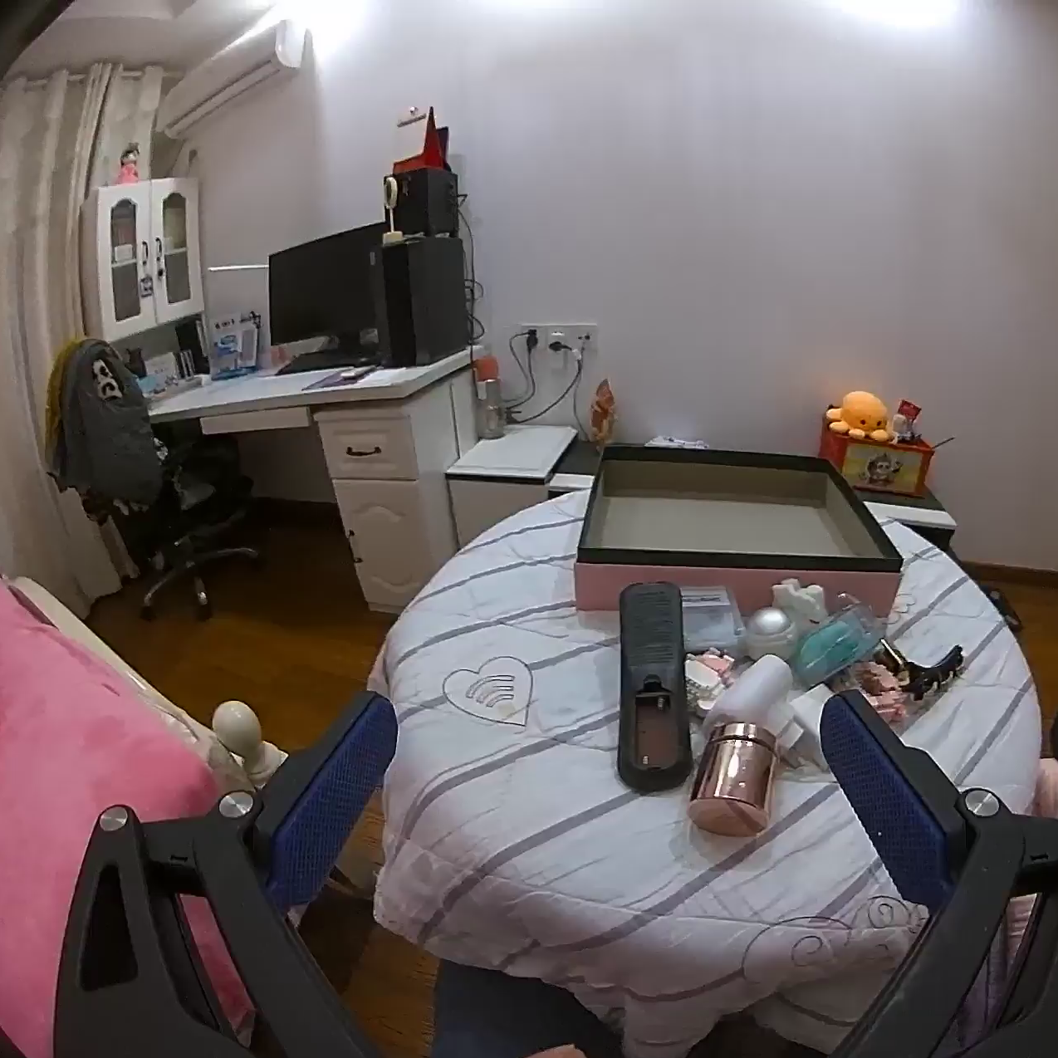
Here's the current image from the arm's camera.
To slide the rose-gold jar away from the centre of the photo, which side of it should you push on, left or right?
Answer: left
Should a planner that only sees the left half of the picture be able to grasp the box at [742, 522]?
Answer: no
